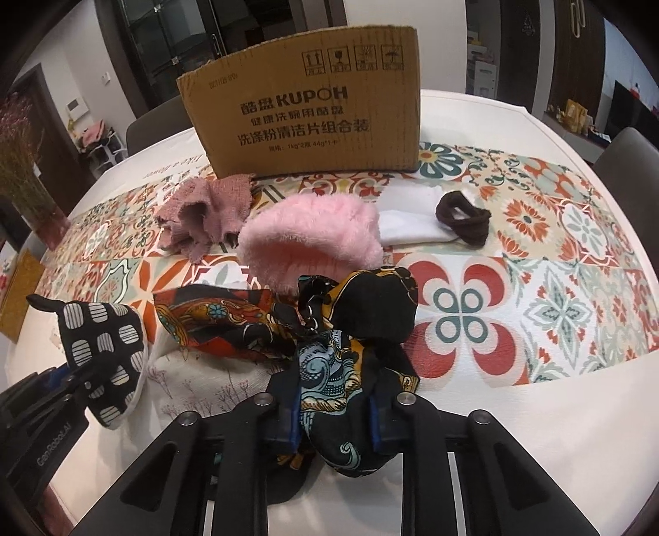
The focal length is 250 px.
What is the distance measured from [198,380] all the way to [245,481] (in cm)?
9.7

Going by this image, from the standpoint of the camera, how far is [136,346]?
0.148 m

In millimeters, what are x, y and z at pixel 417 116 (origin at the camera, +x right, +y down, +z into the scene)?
(73, -145, 178)

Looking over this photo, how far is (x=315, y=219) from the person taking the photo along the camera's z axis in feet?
0.440

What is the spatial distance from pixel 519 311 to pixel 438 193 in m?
0.129

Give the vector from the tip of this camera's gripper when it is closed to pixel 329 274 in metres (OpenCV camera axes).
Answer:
(-0.003, -0.042, 0.012)

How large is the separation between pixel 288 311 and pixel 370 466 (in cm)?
8.1

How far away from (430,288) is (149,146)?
0.938 m

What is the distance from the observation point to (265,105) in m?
0.184

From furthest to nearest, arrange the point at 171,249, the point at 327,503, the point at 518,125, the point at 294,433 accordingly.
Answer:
the point at 518,125, the point at 171,249, the point at 327,503, the point at 294,433

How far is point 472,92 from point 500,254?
138.22 inches

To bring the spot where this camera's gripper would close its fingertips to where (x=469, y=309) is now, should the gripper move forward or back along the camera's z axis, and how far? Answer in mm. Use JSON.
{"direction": "forward", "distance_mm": 19}

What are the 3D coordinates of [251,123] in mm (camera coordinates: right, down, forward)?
(-79, -155, 201)

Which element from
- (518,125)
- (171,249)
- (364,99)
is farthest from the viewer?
(518,125)

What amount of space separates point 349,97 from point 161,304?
0.676 feet

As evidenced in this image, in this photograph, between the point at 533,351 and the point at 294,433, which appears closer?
the point at 294,433

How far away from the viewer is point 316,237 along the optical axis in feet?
0.428

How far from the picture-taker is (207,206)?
0.610 ft

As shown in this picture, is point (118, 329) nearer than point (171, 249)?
Yes

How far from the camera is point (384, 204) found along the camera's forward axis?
0.693 ft

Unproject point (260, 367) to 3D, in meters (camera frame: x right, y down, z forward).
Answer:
(-0.040, 0.045, 0.128)

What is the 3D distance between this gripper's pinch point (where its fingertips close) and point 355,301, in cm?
3.3

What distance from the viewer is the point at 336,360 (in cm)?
9.6

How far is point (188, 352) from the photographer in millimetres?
132

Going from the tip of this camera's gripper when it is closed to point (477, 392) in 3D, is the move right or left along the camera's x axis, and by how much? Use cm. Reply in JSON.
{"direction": "right", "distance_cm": 8.2}

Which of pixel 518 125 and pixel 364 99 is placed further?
pixel 518 125

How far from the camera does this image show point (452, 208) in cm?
17.7
